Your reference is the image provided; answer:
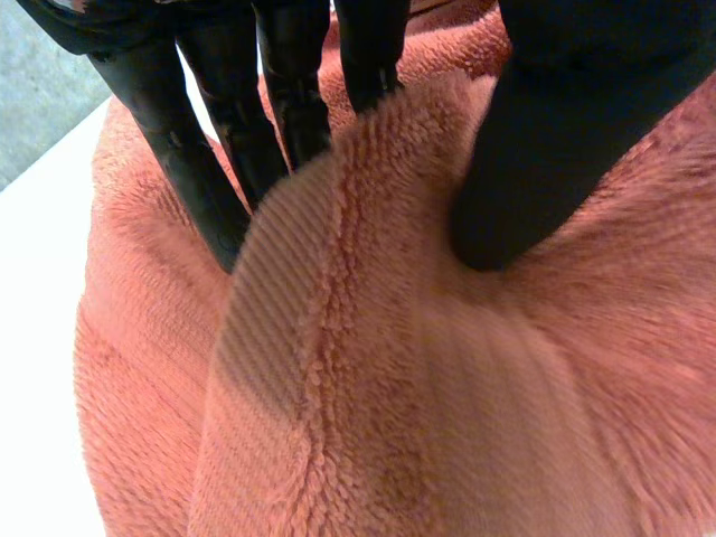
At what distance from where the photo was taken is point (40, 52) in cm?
53.1

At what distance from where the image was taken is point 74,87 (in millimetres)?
562

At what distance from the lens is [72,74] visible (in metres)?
0.56

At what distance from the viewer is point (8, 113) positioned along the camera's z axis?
0.51 meters

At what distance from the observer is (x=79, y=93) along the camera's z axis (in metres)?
0.57

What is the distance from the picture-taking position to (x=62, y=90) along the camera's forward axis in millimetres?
551

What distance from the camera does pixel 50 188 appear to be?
0.44m

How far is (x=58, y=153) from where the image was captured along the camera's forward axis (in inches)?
20.10
